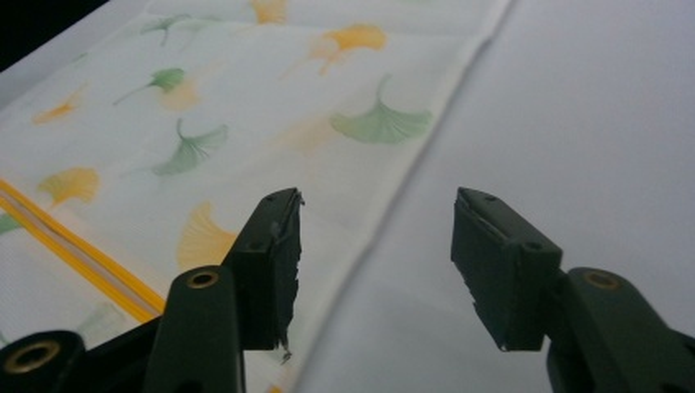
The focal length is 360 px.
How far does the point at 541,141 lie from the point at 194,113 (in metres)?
0.231

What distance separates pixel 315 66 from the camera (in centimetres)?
26.4

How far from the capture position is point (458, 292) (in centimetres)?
14.2

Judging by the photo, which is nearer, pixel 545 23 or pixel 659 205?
pixel 659 205

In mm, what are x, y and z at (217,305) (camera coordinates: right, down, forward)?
(-23, 19, 62)

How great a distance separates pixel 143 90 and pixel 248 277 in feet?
0.986

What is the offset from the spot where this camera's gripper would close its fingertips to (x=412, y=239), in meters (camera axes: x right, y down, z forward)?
(0.020, 0.013, 0.047)

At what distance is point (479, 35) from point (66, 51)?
0.435m

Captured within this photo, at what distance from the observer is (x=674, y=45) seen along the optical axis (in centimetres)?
19.6

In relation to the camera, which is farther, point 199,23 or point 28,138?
point 199,23

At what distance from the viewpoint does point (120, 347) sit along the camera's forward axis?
6.2cm

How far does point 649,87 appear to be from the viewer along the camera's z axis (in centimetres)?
18.2

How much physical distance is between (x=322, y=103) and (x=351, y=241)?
107mm

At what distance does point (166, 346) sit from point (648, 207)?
17.7 cm

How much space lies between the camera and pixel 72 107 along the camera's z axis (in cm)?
31.7

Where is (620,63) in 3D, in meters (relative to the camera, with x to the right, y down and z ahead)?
(0.152, -0.074, 0.197)

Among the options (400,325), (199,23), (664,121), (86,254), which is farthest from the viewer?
(199,23)

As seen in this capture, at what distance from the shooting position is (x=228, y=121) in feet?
0.811

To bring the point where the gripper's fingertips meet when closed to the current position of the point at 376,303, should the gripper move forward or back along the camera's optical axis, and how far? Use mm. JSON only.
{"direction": "forward", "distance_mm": 35}

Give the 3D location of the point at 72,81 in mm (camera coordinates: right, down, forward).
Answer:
(-271, -114, 350)

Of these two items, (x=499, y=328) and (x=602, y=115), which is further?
(x=602, y=115)

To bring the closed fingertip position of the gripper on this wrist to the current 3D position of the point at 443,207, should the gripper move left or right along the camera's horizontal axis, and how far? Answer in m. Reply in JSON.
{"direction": "right", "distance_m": 0.036}

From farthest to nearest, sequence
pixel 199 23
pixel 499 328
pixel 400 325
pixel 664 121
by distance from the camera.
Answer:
pixel 199 23
pixel 664 121
pixel 400 325
pixel 499 328

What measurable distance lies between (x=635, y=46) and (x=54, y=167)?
0.395 meters

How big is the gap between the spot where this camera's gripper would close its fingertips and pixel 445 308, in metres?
0.055

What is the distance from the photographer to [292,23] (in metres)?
0.316

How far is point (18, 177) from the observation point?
26.9 centimetres
